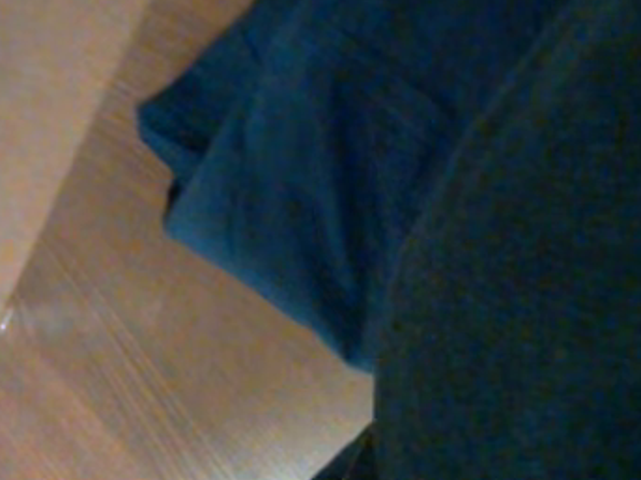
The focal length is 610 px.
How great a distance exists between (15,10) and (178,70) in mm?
117

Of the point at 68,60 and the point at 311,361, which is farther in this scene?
the point at 68,60

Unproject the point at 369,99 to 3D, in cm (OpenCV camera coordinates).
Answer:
(2.7, -7.6, 32.6)

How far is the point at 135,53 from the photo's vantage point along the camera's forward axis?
0.501 m

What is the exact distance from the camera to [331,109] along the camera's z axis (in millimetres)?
339

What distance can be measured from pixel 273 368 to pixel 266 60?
18.5 centimetres

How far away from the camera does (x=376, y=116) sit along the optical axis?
0.321 metres

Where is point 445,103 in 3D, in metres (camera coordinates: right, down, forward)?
(0.063, -0.069, 0.298)

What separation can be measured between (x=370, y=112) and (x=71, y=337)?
30.0 cm

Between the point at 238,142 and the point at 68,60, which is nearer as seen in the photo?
the point at 238,142

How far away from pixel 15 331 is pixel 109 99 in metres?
0.199

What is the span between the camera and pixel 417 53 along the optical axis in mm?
313

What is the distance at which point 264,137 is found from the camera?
0.366 meters

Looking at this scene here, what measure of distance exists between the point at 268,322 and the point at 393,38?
183 mm

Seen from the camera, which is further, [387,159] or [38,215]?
[38,215]

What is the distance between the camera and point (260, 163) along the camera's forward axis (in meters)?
0.368

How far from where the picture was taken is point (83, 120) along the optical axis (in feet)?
1.724

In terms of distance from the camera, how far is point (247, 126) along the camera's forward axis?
1.232 feet

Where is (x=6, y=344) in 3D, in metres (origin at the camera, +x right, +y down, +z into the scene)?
(-0.245, 0.083, 0.539)

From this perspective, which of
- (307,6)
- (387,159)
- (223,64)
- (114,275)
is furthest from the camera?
(114,275)

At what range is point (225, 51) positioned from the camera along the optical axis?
427 mm

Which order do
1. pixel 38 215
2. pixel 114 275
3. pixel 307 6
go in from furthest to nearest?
pixel 38 215, pixel 114 275, pixel 307 6

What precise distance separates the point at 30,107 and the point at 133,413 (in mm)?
244
